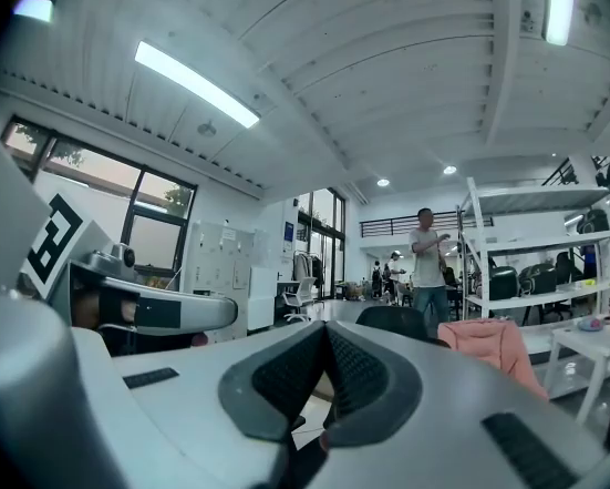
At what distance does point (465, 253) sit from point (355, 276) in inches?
185.01

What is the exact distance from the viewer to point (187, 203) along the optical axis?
2.611 metres

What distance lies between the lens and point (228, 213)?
2.954 metres

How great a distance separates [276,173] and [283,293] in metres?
2.212

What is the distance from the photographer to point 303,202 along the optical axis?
4.927m

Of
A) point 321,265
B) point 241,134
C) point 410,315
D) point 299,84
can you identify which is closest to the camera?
point 410,315

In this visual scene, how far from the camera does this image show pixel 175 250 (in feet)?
8.109

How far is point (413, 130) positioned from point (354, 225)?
16.231 ft

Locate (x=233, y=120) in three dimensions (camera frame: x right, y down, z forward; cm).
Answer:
(-87.8, -142.7, 163.1)

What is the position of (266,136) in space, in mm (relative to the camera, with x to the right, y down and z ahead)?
(-523, -1361, 1912)

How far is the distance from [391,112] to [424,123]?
0.430 metres

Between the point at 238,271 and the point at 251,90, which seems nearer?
the point at 251,90

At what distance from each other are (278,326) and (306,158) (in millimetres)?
2832

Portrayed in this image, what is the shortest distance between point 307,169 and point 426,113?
6.037 ft

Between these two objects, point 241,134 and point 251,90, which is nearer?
point 251,90

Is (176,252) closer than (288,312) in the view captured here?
Yes

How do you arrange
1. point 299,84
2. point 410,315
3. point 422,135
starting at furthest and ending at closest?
1. point 422,135
2. point 299,84
3. point 410,315

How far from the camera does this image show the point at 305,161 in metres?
2.356

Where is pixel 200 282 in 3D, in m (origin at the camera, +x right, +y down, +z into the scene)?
(-1.397, 0.505, 2.081)

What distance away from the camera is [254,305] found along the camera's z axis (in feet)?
8.760

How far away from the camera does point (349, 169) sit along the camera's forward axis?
2.206 meters

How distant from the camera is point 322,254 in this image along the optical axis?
210.86 inches

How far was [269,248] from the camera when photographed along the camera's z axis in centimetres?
353.5
